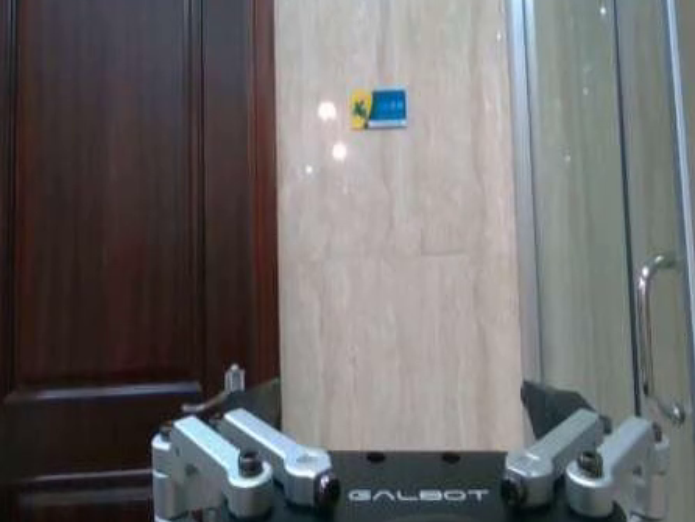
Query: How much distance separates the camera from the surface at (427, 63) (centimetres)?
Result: The surface at (427, 63) sits about 105.4cm away.
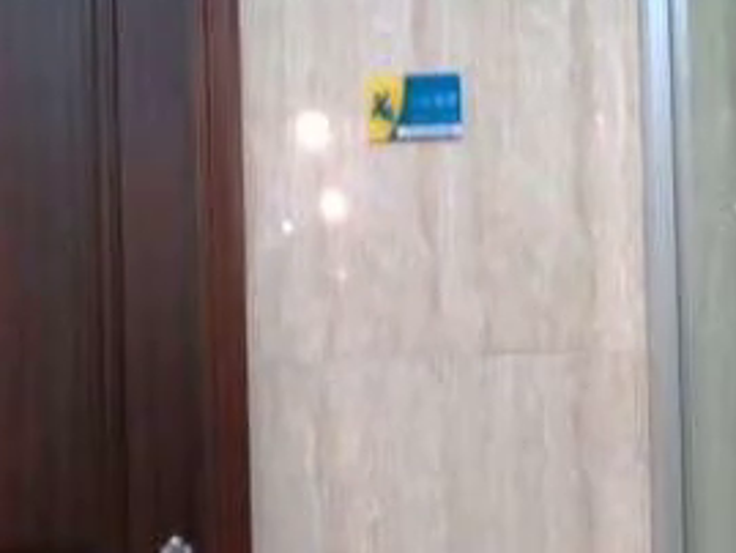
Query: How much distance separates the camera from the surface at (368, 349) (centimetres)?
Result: The surface at (368, 349) sits about 109.7cm away.
